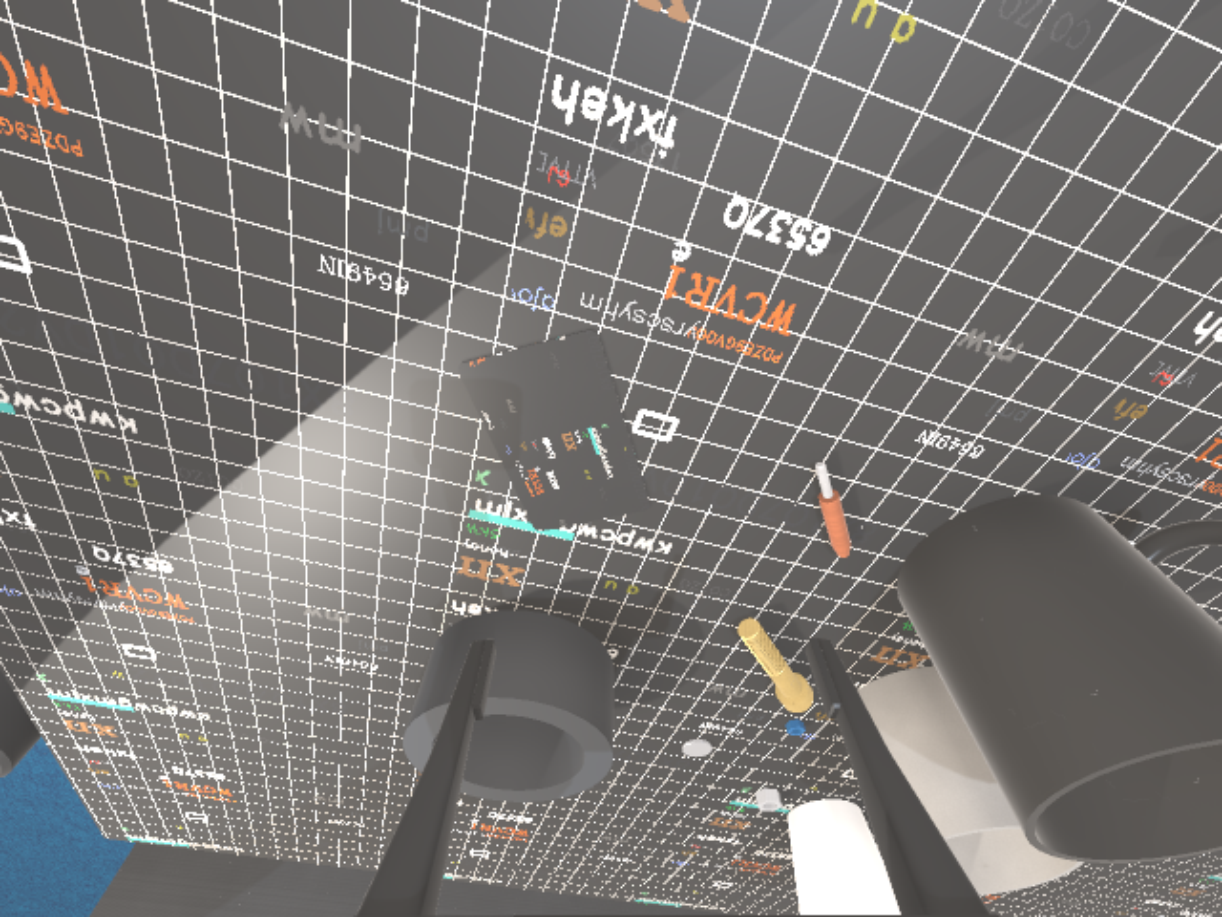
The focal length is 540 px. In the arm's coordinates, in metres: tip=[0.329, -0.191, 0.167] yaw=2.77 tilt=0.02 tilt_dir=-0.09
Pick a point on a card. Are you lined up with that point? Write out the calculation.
Card: at (558, 430)
Where the gripper would land: (640, 447)
Gap right in the picture ≈ -0.032 m
Gap up in the picture ≈ 0.008 m
Picture right, in the arm's axes = (cos(yaw), sin(yaw)) = (cos(2.77), sin(2.77)) = (-0.932, 0.363)
Picture up, in the arm's axes = (-sin(yaw), cos(yaw)) = (-0.363, -0.932)
Move = gap right × picture right + gap up × picture up = -0.032 × (-0.932, 0.363) + 0.008 × (-0.363, -0.932) = (0.027, -0.019) m
Goal = tip + move = (0.329, -0.191) + (0.027, -0.019) = (0.356, -0.210) m
Length of the move = √(0.027² + (-0.019)²) = 0.033 m
Lined up (within 0.02 m)? 0.033 ≥ 0.02, so no
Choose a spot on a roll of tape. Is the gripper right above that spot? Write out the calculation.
Roll of tape: at (531, 684)
Where the gripper would land: (640, 447)
Gap right in the picture ≈ -0.047 m
Gap up in the picture ≈ -0.104 m
Picture right, in the arm's axes = (cos(yaw), sin(yaw)) = (cos(2.77), sin(2.77)) = (-0.932, 0.363)
Picture up, in the arm's axes = (-sin(yaw), cos(yaw)) = (-0.363, -0.932)
Move = gap right × picture right + gap up × picture up = -0.047 × (-0.932, 0.363) + (-0.104) × (-0.363, -0.932) = (0.082, 0.080) m
Goal = tip + move = (0.329, -0.191) + (0.082, 0.080) = (0.411, -0.111) m
Length of the move = √(0.082² + 0.080²) = 0.115 m
Lined up (within 0.02 m)? 0.115 ≥ 0.02, so no
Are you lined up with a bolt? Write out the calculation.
Bolt: at (778, 669)
Where the gripper would land: (640, 447)
Gap right in the picture ≈ 0.075 m
Gap up in the picture ≈ -0.130 m
Picture right, in the arm's axes = (cos(yaw), sin(yaw)) = (cos(2.77), sin(2.77)) = (-0.932, 0.363)
Picture up, in the arm's axes = (-sin(yaw), cos(yaw)) = (-0.363, -0.932)
Move = gap right × picture right + gap up × picture up = 0.075 × (-0.932, 0.363) + (-0.130) × (-0.363, -0.932) = (-0.023, 0.148) m
Goal = tip + move = (0.329, -0.191) + (-0.023, 0.148) = (0.306, -0.043) m
Length of the move = √((-0.023)² + 0.148²) = 0.150 m
Lined up (within 0.02 m)? 0.150 ≥ 0.02, so no
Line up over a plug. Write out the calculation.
Plug: at (833, 512)
Where the gripper would land: (640, 447)
Gap right in the picture ≈ 0.082 m
Gap up in the picture ≈ -0.027 m
Picture right, in the arm's axes = (cos(yaw), sin(yaw)) = (cos(2.77), sin(2.77)) = (-0.932, 0.363)
Picture up, in the arm's axes = (-sin(yaw), cos(yaw)) = (-0.363, -0.932)
Move = gap right × picture right + gap up × picture up = 0.082 × (-0.932, 0.363) + (-0.027) × (-0.363, -0.932) = (-0.067, 0.055) m
Goal = tip + move = (0.329, -0.191) + (-0.067, 0.055) = (0.262, -0.136) m
Length of the move = √((-0.067)² + 0.055²) = 0.087 m
Lined up before moving (within 0.02 m)? 0.087 ≥ 0.02, so no
